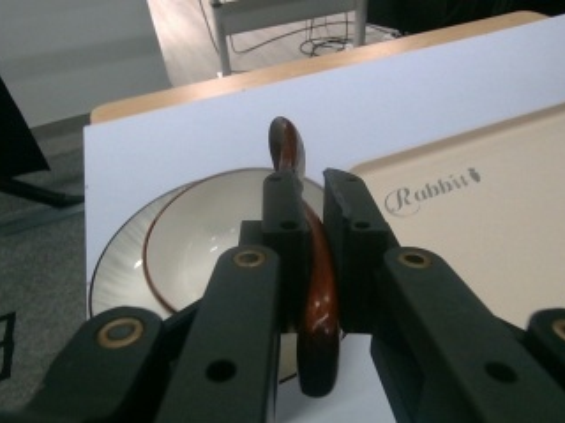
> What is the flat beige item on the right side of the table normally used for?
It is a tray, normally used for carrying or serving food and dishes.
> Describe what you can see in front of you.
A dark gripper is holding a glossy brown utensil above a white tabletop with a wooden edge. Pale dishware with a dark rim sits beneath it on the left, and a beige tray with printed lettering lies on the right. Beyond the table there are some cables on the floor.
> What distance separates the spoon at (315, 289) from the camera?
3.4 inches
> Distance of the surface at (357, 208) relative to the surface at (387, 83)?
17.7 inches
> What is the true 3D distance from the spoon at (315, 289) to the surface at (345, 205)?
0.9 inches
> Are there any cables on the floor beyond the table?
Yes, dark cables are visible there.
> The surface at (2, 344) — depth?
39.3 inches
